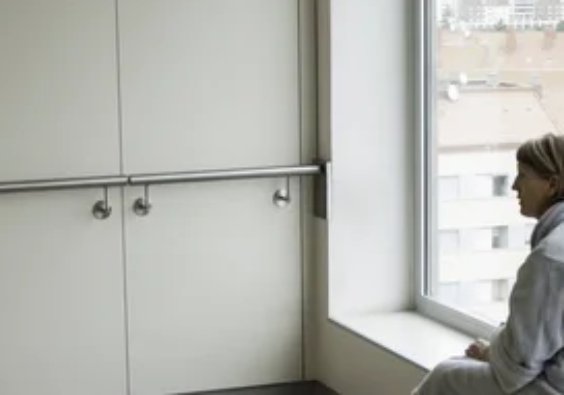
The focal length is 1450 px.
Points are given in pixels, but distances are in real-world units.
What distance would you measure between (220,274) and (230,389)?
459mm

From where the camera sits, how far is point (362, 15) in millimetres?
5424

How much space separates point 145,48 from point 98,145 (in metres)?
0.39

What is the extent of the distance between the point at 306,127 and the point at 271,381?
1.00 m

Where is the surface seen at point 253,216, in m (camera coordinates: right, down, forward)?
(-0.11, 0.07, 5.53)

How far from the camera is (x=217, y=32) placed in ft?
17.7

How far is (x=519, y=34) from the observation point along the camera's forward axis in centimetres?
475

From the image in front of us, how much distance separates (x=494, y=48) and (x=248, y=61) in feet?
3.25

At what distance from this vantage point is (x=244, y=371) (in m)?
5.60

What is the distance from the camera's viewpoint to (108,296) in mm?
5378

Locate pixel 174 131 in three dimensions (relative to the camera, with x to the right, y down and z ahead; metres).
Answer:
(-0.40, -0.24, 5.37)

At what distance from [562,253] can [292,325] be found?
198cm

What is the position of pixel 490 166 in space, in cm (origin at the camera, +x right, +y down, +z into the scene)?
(73, -11, 508)

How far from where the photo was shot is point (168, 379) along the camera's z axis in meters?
5.50

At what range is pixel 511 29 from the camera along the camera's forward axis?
15.7 ft

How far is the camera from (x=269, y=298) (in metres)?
5.60

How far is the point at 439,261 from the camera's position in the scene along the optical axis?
18.1 feet

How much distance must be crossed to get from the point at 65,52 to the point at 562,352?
221 cm
